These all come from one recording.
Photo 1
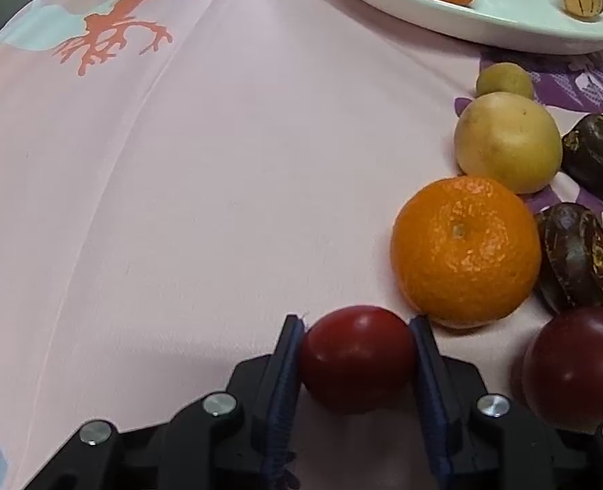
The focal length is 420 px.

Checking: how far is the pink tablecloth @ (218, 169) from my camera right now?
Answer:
6.6 inches.
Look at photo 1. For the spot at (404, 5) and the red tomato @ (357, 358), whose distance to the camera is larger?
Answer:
The spot at (404, 5).
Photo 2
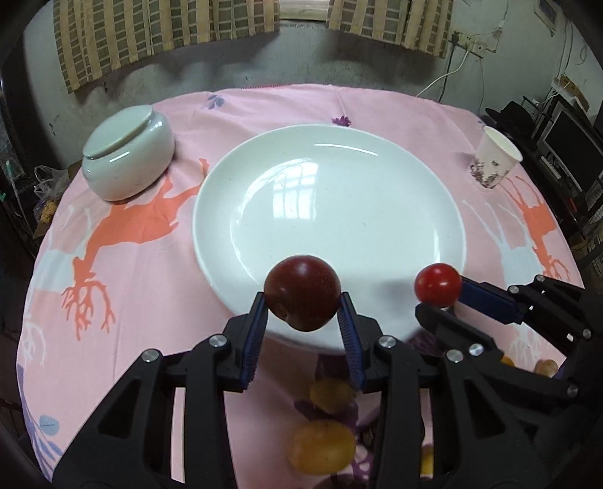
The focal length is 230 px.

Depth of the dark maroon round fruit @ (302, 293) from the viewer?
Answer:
4.1 inches.
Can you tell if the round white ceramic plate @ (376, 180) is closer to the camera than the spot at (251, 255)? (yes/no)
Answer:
No.
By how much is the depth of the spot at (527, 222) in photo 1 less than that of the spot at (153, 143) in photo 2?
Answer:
4.1 inches.
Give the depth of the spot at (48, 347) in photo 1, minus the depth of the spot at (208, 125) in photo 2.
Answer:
-6.7 inches.
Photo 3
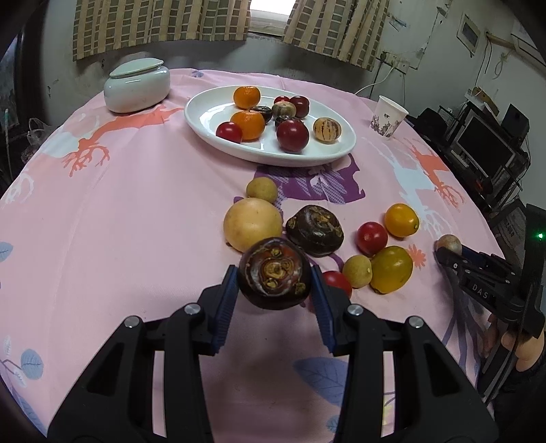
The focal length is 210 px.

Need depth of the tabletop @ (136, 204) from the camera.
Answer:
6.5 inches.
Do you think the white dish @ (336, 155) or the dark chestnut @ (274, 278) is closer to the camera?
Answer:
The dark chestnut.
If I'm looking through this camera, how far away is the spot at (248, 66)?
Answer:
32.5 inches.
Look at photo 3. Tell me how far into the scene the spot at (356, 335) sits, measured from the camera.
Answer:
2.5 inches.
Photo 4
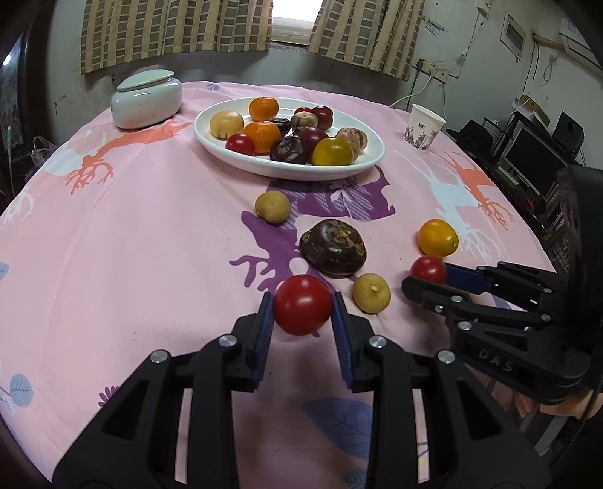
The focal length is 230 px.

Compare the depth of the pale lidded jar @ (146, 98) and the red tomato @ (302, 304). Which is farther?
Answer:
The pale lidded jar.
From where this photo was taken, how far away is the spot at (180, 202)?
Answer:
7.3 inches.
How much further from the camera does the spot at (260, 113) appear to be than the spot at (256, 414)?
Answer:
8.4 inches.
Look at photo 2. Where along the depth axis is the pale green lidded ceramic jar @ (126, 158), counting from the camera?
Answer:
7.5 inches.
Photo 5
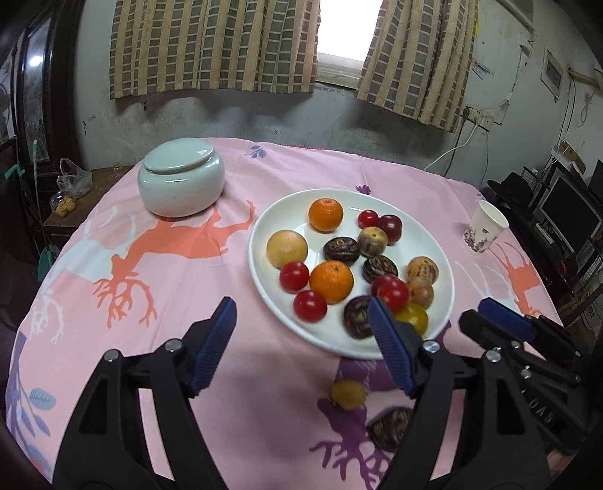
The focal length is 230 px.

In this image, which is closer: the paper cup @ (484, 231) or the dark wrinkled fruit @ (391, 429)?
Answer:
The dark wrinkled fruit.
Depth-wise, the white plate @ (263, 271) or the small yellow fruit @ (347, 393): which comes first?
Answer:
The small yellow fruit.
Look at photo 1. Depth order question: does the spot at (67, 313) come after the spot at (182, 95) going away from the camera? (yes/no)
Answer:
No.
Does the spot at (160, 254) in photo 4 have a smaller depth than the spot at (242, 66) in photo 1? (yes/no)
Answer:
Yes.
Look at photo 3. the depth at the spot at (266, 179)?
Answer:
7.5 inches.
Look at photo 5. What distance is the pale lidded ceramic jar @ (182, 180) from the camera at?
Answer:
10.4 inches.
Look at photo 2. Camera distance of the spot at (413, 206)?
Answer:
9.1 inches.
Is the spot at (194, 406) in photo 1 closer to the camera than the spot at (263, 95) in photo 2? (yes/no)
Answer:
Yes.
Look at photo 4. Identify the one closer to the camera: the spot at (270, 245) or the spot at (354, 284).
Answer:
The spot at (354, 284).
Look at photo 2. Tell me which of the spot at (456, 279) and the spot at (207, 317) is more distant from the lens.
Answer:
The spot at (207, 317).
